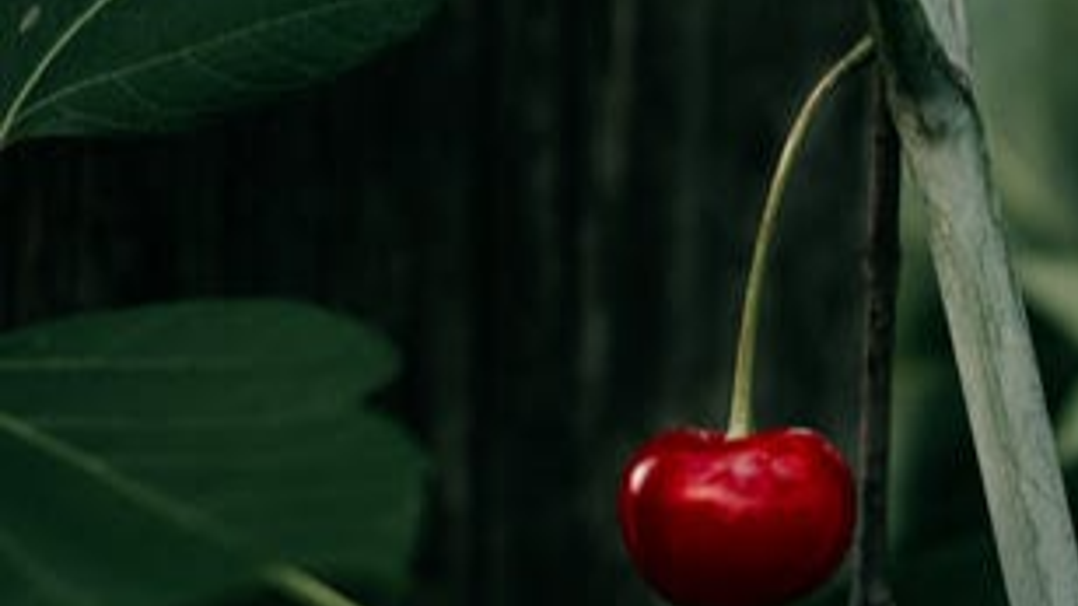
Kindly provide the distance between the cherry stem at pixel (771, 229) and the red cherry at pixel (736, 516). Give it in mm. Roughly is fine. Reply in plain English. The real-world distance between the cherry stem at pixel (771, 229) and the red cherry at pixel (736, 516) is approximately 39 mm.
what is distance between point (208, 253) and point (582, 201)
Give it in mm. Roughly is fine. Reply in plain English. distance from point (208, 253) to point (582, 201) is roughly 51 mm
Guess how far the cherry stem at pixel (771, 229) is from the lens. Give it in mm. Roughly is fine. Reply in plain English. The camera is separated from the cherry stem at pixel (771, 229) by 400 mm.
Give me the range from the camera to the red cherry at pixel (736, 516). Give it in mm. Roughly is fine. Reply in plain English. The red cherry at pixel (736, 516) lies at roughly 372 mm from the camera.
Point (218, 520) vs point (208, 253), which is nearer the lens? Reply in plain English. Checking point (218, 520) against point (208, 253), the one with less depth is point (218, 520).
camera to point (582, 201) distance pls
Give it in mm. Roughly is fine. Reply in plain English. From the lens, point (582, 201) is about 476 mm away.
How far is point (502, 236) from me, looking through this camera (mm)? Roughly is fine. Reply in plain English. Looking through the camera, point (502, 236) is about 468 mm away.
